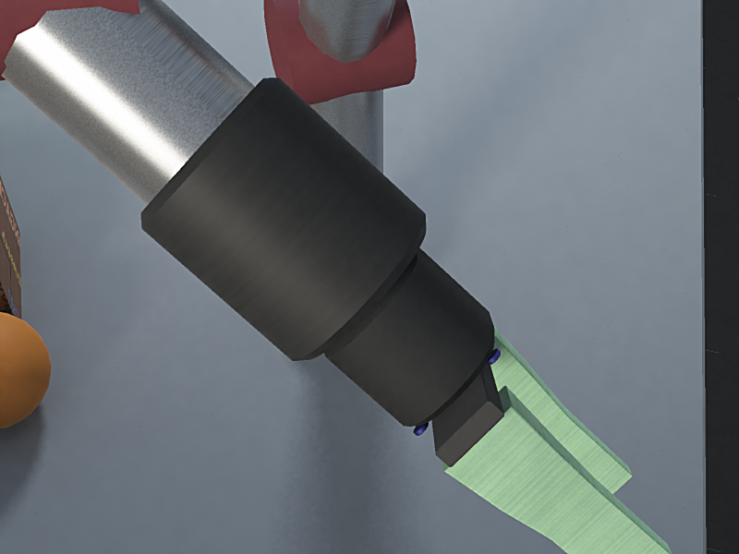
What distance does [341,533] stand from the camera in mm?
626

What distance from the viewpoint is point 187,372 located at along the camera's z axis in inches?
27.40

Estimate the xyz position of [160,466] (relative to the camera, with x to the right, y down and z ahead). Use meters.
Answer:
(-0.117, 0.106, 0.654)

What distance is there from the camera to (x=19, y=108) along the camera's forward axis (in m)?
0.85

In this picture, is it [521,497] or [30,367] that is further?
[30,367]

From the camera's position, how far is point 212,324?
28.32 inches

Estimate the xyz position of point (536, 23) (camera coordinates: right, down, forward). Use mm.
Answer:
(129, -196, 908)

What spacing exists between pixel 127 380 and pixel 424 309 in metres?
0.41

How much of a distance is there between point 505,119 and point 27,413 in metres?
0.39

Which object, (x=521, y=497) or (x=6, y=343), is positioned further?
(x=6, y=343)

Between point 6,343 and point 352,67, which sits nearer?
point 352,67

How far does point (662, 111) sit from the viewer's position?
0.84 m

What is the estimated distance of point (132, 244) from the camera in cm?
76.3

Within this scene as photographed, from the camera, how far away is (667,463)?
2.140 ft

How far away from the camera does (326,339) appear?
1.020 feet

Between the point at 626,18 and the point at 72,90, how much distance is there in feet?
2.26

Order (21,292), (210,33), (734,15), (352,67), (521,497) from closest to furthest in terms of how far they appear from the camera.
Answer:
(521,497) < (352,67) < (21,292) < (210,33) < (734,15)

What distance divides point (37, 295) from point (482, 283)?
279mm

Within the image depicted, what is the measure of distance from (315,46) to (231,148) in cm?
27.0

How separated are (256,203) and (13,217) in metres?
0.50

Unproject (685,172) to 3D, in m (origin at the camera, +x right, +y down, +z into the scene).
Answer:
(0.216, -0.072, 0.801)

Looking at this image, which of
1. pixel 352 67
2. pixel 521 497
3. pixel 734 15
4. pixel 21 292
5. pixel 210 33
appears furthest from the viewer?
pixel 734 15

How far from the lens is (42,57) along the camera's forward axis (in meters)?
0.30
